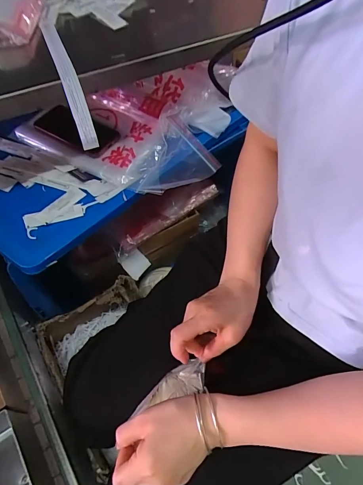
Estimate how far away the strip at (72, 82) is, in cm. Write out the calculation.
Endpoints: (46, 16), (93, 149)
Actual span ≈ 20.7 cm
Span in pixels = sqrt((93 - 46)^2 + (149 - 16)^2) = 141 px
Focal length ≈ 310 px
Depth = focal length * actual span / span in pixels = 310 * 20.7 / 141 = 45.5 cm
